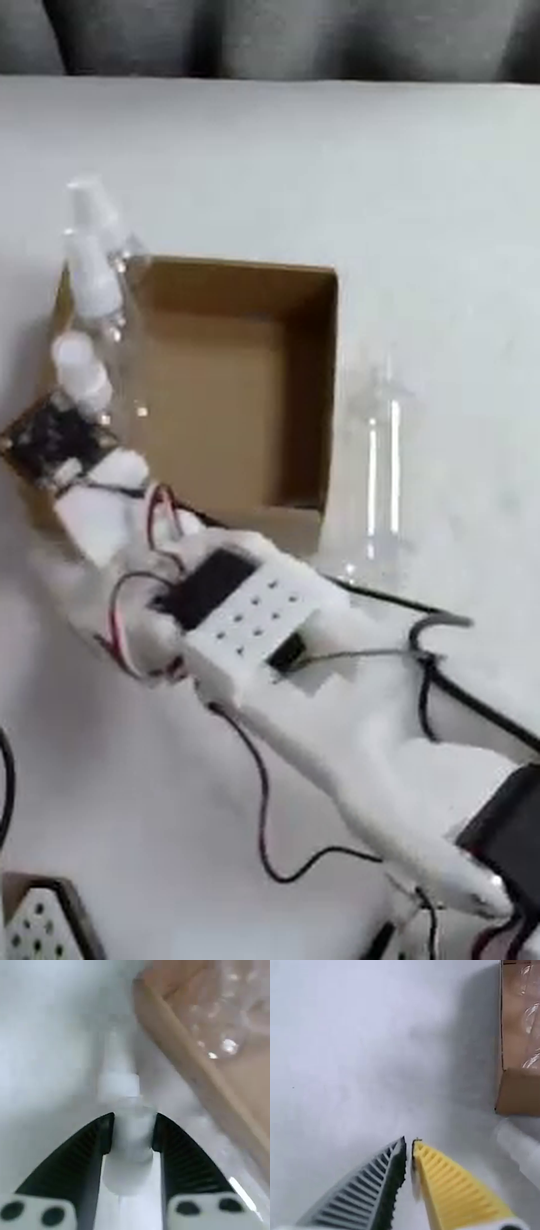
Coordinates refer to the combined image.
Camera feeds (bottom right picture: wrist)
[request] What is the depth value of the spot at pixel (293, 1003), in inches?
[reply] Depth: 10.0 in.
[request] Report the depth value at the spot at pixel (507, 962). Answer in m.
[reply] 0.220 m, roughly.
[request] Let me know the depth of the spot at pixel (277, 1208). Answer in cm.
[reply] I'd say 17.5 cm.
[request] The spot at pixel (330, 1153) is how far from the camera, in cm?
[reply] 18.3 cm, roughly.
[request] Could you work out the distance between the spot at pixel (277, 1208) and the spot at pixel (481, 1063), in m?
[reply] Around 0.163 m.
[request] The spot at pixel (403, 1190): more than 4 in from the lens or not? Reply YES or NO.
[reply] YES
